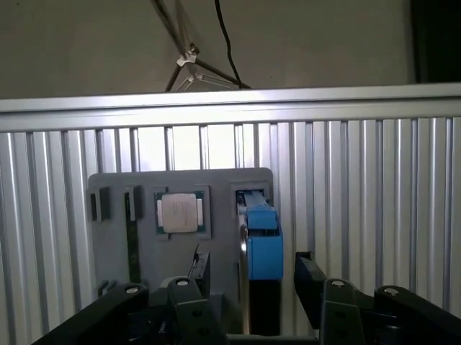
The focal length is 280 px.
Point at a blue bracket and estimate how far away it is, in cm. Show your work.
Position in the image: (264, 249)
Endpoints: (248, 237), (282, 233)
Size in the image = √((282 − 248)² + (237 − 233)²) = 34 px
Physical size ≈ 2.1 cm
Distance = focal length × physical size ÷ size in the image = 280 × 2.1 ÷ 34 = 17.3 cm
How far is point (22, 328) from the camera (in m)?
0.332
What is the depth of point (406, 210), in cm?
32.3
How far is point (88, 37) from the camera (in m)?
1.092
